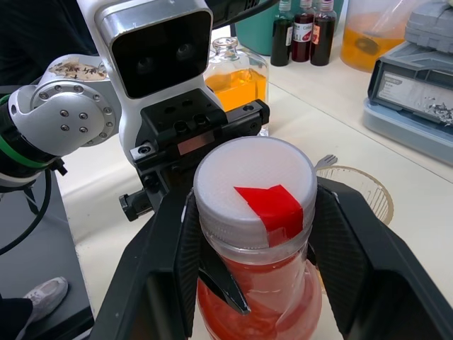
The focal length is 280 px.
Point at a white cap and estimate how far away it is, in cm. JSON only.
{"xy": [255, 188], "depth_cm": 7.8}
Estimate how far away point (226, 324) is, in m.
0.105
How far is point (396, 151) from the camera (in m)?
0.367
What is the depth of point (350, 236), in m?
0.063
